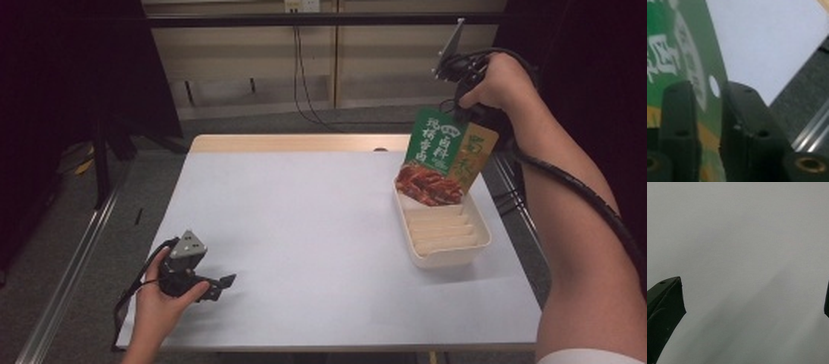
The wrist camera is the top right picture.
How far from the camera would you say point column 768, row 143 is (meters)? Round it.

approx. 0.08 meters

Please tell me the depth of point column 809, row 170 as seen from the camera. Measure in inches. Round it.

approx. 3 inches

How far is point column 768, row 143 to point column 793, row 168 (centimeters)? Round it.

approx. 1 centimeter

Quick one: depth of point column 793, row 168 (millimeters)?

approx. 71 millimeters

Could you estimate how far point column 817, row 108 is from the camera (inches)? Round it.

approx. 48 inches

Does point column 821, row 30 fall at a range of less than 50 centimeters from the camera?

yes

